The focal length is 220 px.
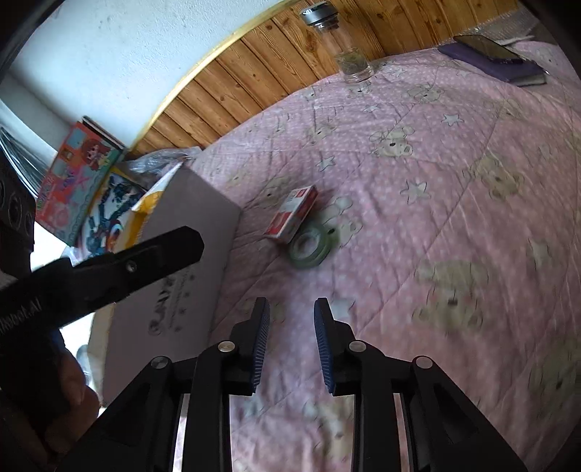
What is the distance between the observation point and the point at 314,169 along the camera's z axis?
27.7cm

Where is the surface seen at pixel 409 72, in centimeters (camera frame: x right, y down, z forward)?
(20.9, -30.4, 26.1)

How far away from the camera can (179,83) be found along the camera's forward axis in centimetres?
45.9

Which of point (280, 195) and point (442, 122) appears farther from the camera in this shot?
point (280, 195)

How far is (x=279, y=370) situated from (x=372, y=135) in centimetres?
28.3

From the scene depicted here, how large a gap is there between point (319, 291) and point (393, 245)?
0.075 meters

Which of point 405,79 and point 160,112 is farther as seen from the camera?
point 160,112

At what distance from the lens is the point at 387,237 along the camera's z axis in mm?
177

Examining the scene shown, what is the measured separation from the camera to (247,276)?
256mm

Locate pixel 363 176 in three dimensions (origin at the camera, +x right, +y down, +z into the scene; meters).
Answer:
(0.078, -0.075, 0.223)

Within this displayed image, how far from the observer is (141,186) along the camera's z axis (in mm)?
681

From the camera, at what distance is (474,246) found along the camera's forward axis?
12.7 cm

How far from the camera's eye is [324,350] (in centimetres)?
8.4

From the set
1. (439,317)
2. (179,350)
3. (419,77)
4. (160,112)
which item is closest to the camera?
(439,317)

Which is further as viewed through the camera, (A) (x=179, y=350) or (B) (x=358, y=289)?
(A) (x=179, y=350)

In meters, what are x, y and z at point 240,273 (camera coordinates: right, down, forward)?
(-0.059, 0.033, 0.264)

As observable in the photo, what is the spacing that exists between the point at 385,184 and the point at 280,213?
115 millimetres

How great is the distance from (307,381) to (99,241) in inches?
35.76

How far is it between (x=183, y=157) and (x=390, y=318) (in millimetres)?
816

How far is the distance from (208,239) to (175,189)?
0.076 m

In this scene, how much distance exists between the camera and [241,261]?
0.275 m

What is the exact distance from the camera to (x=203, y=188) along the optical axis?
0.890 ft

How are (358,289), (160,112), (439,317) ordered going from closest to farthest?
(439,317), (358,289), (160,112)
